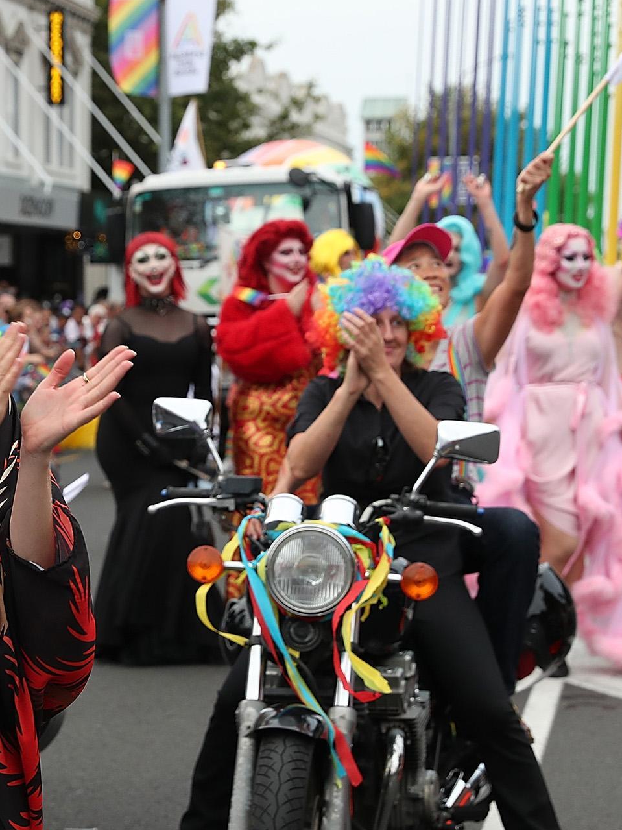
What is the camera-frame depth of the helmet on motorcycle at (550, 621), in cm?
493.8
